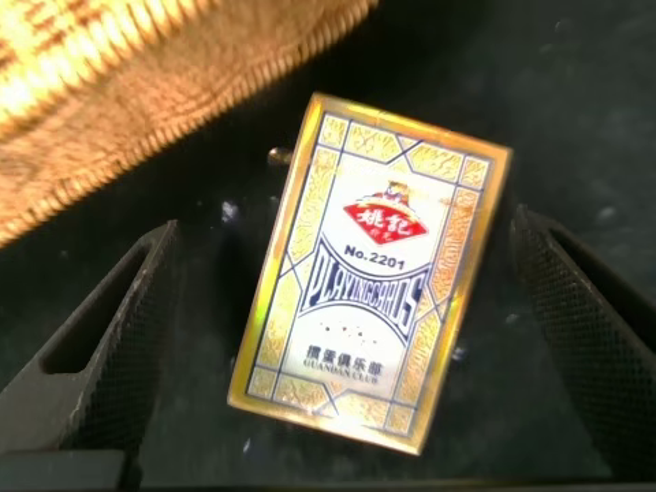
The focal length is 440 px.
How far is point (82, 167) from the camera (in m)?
0.12
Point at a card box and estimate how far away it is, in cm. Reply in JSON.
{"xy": [371, 267], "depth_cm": 12.5}
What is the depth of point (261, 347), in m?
0.13
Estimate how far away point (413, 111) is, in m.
0.14
